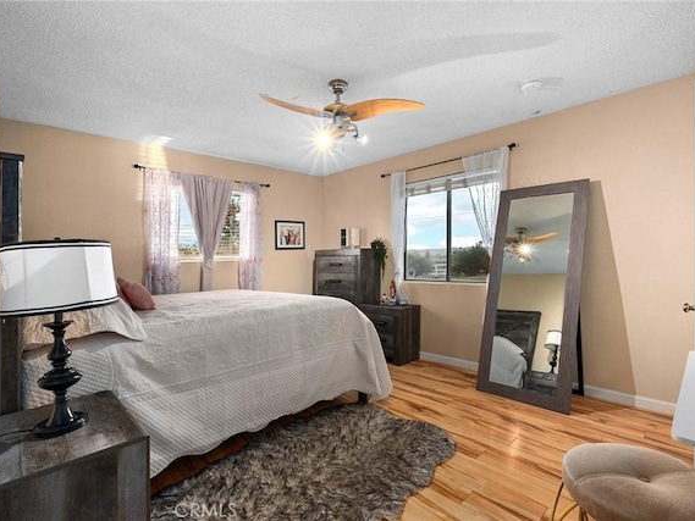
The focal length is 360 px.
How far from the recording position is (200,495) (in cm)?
183

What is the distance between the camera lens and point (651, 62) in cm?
246

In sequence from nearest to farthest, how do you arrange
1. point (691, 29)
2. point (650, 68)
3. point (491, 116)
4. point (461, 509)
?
1. point (461, 509)
2. point (691, 29)
3. point (650, 68)
4. point (491, 116)

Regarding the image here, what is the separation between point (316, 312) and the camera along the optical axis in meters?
2.79

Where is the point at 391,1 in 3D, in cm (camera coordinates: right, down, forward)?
(22, -132, 182)

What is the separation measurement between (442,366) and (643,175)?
2.59 meters

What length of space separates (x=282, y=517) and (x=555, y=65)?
10.5ft

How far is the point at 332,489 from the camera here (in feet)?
6.15

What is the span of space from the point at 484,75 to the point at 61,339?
2932 mm

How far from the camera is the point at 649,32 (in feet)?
6.91

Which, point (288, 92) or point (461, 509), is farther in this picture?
point (288, 92)

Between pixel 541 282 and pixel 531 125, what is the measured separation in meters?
1.53

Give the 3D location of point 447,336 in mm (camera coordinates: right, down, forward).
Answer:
(1160, 876, 4123)

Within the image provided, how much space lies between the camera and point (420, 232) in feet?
14.6

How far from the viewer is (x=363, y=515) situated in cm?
169

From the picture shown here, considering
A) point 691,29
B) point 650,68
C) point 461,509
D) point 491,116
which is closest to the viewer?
point 461,509

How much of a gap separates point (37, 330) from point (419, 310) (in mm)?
3600

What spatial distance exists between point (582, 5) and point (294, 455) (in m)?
3.00

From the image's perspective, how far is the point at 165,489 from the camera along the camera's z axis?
1894 mm

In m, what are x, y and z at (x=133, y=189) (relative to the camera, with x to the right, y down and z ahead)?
(-2.36, -0.78, 3.92)

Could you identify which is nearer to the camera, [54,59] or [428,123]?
[54,59]

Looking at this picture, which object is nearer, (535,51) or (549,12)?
(549,12)

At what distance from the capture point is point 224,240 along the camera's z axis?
4.64m
